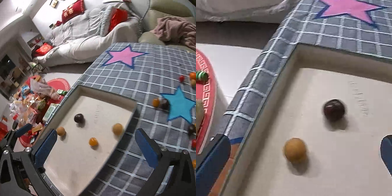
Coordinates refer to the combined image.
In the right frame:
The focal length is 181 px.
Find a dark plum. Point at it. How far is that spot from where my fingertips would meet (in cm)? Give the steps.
Where the fingertips would meet: at (304, 130), depth: about 13.1 cm
Dark plum: at (334, 109), depth: about 20.9 cm
Forward = object depth - fingertip depth = 20.9 - 13.1 = 7.8 cm
Right of the fingertips: about 3.5 cm
Down from the fingertips: about -0.5 cm
Total distance = sqrt(forward^2 + right^2 + down^2) = sqrt(7.8^2 + 3.5^2 + (-0.5)^2) = 8.6 cm
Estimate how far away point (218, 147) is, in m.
0.09
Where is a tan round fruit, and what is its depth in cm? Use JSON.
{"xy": [295, 149], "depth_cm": 17.5}
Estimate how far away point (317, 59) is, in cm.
28.6
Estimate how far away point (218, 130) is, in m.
0.21
